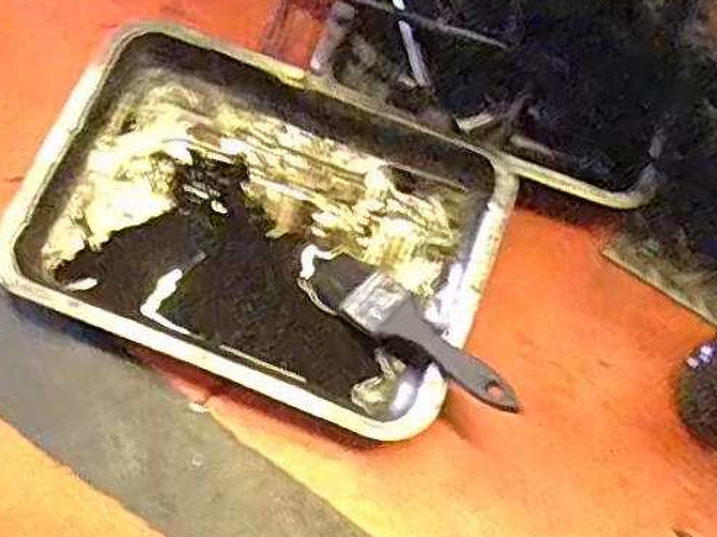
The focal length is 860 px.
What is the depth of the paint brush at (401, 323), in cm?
63.0
